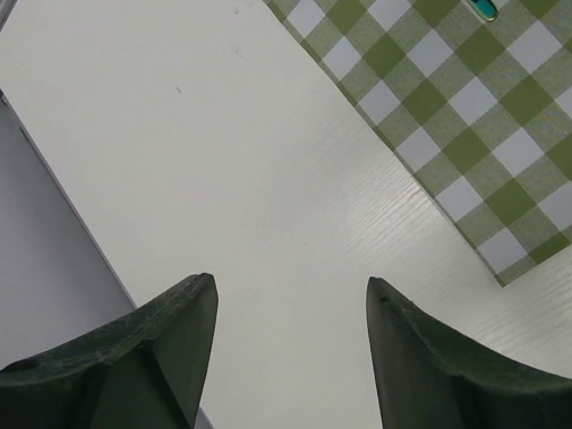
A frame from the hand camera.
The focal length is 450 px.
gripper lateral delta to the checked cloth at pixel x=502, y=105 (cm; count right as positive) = +14
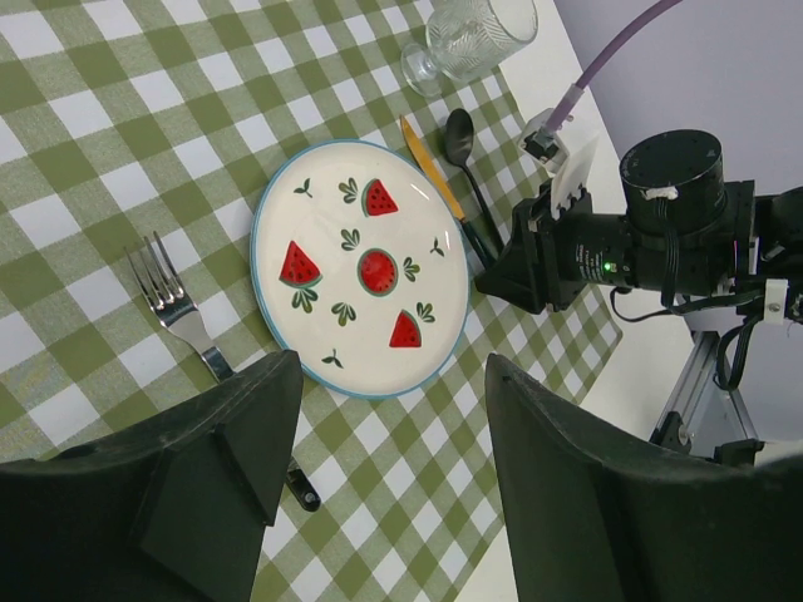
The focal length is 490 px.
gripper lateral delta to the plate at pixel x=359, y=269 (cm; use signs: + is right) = -4
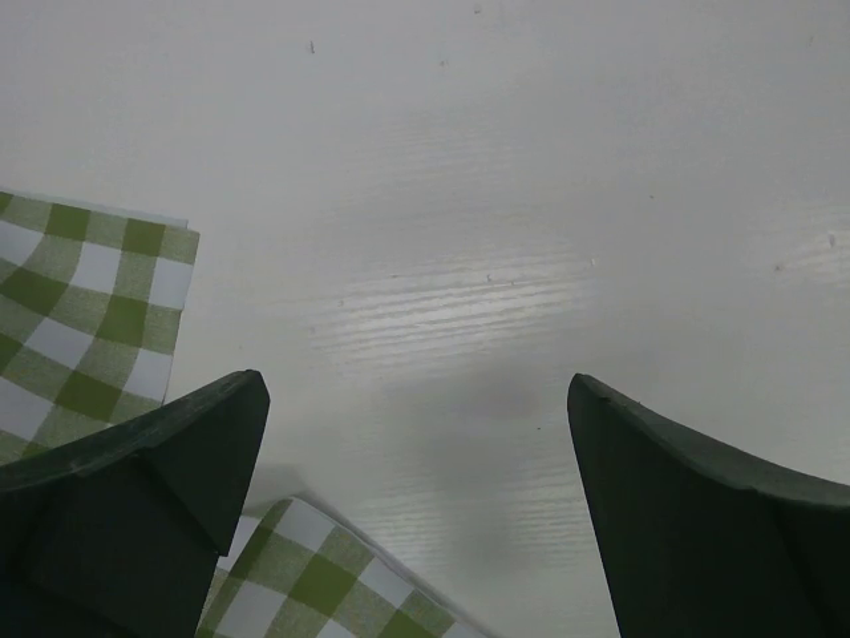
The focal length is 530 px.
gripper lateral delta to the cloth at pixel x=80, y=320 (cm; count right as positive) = -18
